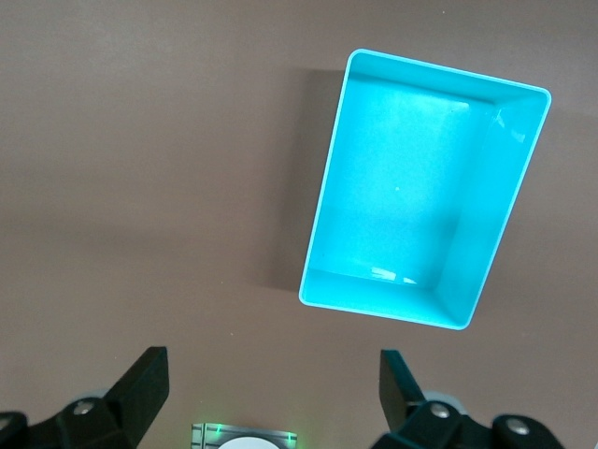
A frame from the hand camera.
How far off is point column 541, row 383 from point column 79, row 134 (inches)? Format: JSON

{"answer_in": 34.5}

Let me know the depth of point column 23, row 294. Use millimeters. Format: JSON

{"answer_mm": 593}

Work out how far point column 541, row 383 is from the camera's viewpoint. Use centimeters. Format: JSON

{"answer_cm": 64.8}

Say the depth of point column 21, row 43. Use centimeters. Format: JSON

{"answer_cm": 48.9}

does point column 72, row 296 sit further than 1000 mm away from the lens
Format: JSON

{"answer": false}

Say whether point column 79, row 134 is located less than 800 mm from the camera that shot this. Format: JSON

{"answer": true}

